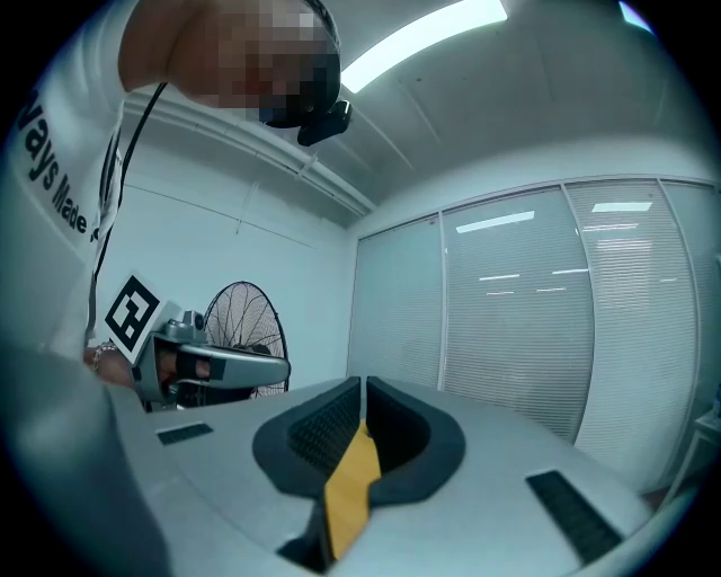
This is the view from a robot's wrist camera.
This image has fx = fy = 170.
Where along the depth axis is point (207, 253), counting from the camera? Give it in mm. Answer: Approximately 1196 mm.
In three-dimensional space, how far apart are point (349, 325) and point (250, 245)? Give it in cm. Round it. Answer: Around 140 cm.
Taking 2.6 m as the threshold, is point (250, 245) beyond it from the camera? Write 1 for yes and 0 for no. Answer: 0
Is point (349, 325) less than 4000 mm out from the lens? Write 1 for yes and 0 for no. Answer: 1
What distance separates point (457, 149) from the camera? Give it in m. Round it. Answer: I'd say 1.45 m.
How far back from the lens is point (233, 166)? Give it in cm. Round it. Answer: Point (233, 166) sits about 135 cm away.
